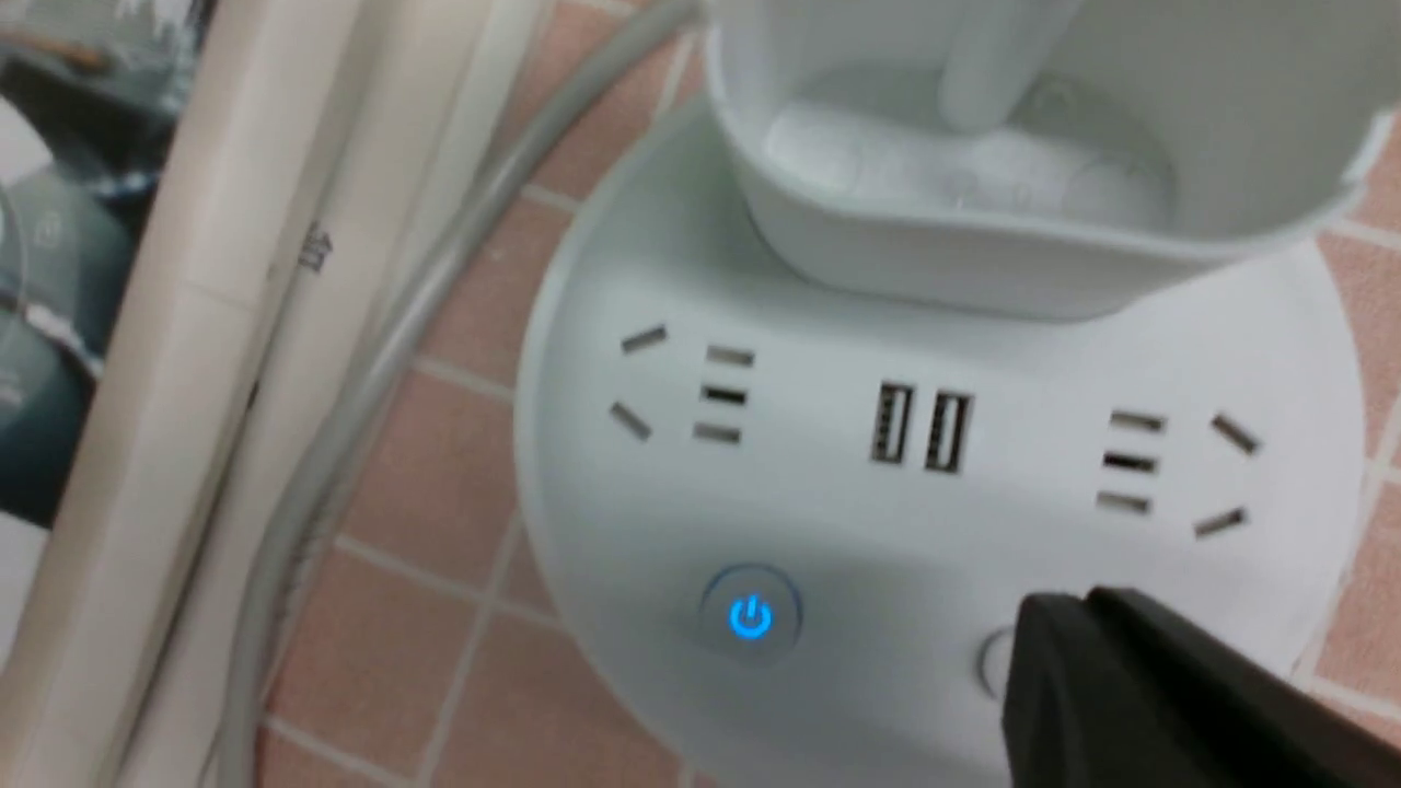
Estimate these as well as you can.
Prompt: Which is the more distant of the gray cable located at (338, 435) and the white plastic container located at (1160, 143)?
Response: gray cable

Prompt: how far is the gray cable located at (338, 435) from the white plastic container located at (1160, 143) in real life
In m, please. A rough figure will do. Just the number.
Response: 0.15

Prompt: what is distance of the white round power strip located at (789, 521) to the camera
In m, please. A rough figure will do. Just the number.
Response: 0.16

